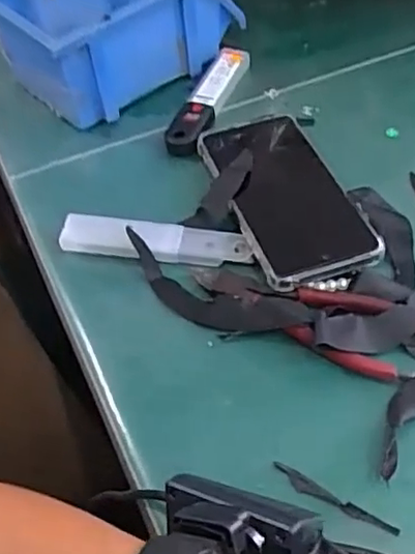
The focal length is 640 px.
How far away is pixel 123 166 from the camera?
51.9 centimetres

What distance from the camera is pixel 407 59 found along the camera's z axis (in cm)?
57.4

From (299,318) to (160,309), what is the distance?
9.3 centimetres

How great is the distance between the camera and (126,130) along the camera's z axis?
547 mm

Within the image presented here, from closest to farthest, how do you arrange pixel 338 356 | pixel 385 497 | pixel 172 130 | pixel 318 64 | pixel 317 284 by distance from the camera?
1. pixel 385 497
2. pixel 338 356
3. pixel 317 284
4. pixel 172 130
5. pixel 318 64

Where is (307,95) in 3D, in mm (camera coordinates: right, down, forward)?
(85, -149, 553)

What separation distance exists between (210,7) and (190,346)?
0.985ft

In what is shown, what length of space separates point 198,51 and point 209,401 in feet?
1.05

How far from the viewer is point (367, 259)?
406 mm

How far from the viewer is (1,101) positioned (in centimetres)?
61.8

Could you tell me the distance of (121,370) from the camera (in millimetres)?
404

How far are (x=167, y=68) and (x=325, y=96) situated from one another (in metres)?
0.13

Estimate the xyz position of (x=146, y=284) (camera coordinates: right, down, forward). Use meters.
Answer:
(-0.040, 0.006, 0.435)

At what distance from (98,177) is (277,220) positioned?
0.43 meters

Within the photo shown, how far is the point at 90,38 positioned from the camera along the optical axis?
49.7 cm

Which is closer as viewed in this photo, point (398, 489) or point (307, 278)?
point (398, 489)

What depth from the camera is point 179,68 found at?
56.1cm

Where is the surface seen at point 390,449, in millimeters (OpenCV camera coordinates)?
(98, 92, 327)

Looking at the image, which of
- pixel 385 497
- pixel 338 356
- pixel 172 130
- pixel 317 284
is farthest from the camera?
pixel 172 130

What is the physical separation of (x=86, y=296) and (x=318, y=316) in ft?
0.51

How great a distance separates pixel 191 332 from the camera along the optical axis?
406 mm

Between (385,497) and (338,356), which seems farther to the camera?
(338,356)

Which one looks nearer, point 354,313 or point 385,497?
point 385,497
